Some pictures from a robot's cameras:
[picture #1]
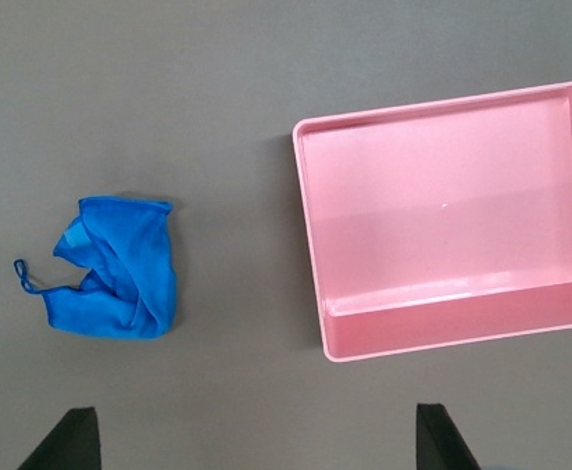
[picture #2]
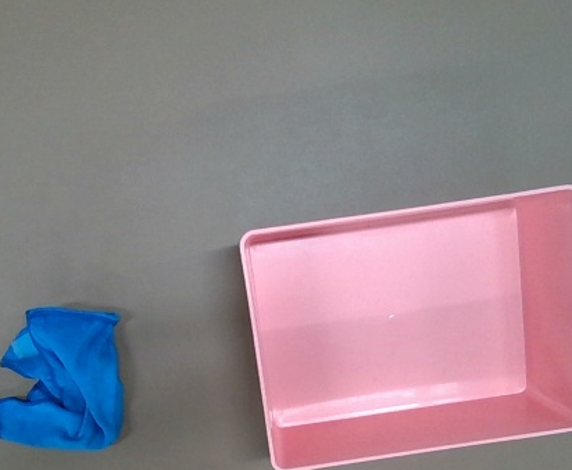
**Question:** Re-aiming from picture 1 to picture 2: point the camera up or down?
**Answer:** Up

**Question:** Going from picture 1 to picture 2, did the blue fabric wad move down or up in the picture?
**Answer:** Down

